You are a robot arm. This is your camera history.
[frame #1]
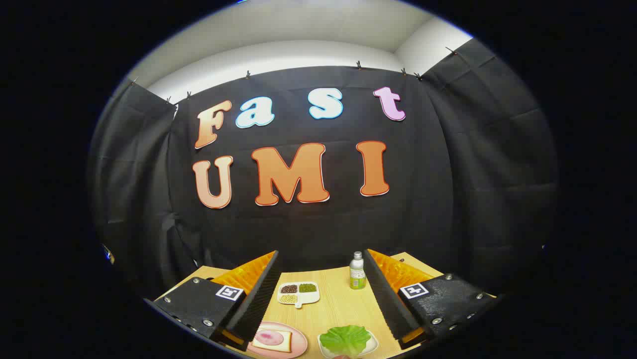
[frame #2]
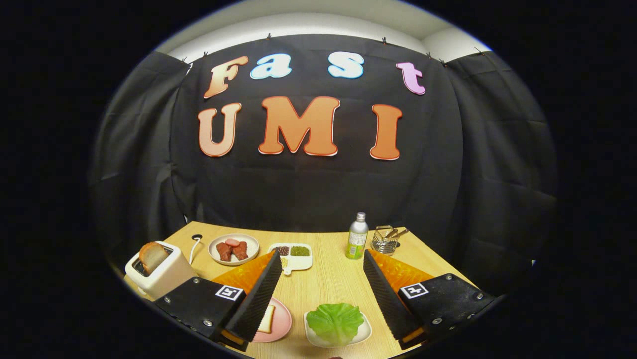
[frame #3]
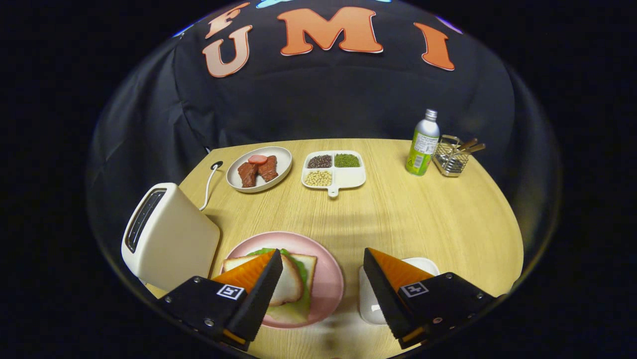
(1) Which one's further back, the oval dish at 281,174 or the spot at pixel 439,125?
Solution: That would be the spot at pixel 439,125.
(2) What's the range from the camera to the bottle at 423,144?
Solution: The depth is 33.1 centimetres.
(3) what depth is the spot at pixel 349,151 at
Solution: It's roughly 48.1 centimetres from the lens.
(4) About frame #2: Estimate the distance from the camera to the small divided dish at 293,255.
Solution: Close to 50.1 centimetres.
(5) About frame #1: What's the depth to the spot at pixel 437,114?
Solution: 82.1 centimetres.
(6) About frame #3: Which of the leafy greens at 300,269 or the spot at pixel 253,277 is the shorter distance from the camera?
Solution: Should be the spot at pixel 253,277.
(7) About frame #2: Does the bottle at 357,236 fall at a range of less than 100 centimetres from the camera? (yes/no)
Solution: yes
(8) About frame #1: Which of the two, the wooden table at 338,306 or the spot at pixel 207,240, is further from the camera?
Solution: The spot at pixel 207,240 is the more distant one.
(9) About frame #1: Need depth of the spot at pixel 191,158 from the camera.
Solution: 76.3 centimetres from the camera.
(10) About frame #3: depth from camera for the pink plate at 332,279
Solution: About 21.3 centimetres.
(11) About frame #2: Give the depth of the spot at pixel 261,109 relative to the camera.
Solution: It's 66.4 centimetres away.
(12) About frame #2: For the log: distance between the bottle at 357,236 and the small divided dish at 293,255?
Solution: They're about 22.4 centimetres apart.
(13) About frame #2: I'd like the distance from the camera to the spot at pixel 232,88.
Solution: It's 62.9 centimetres away.
